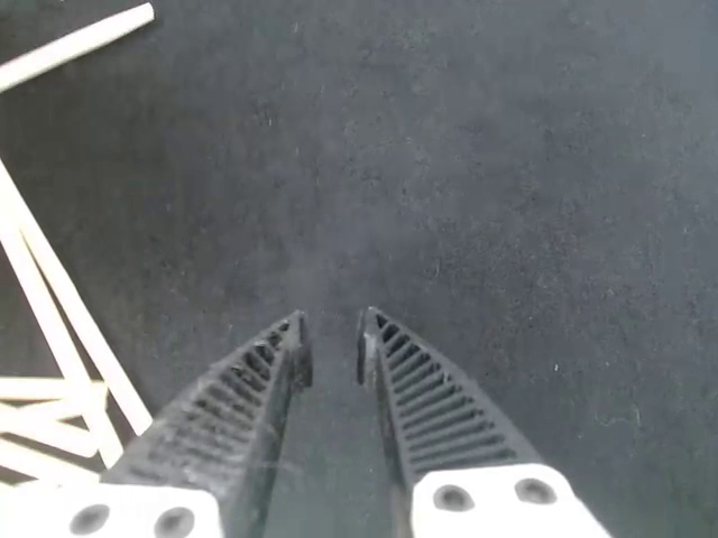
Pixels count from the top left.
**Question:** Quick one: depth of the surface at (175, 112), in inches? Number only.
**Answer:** 7.5

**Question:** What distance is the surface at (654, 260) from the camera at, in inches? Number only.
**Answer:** 8.0

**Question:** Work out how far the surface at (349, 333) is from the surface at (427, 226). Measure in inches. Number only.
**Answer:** 2.0

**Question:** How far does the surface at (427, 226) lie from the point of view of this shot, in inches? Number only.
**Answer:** 7.7

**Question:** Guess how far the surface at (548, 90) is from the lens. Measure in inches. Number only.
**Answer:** 8.4

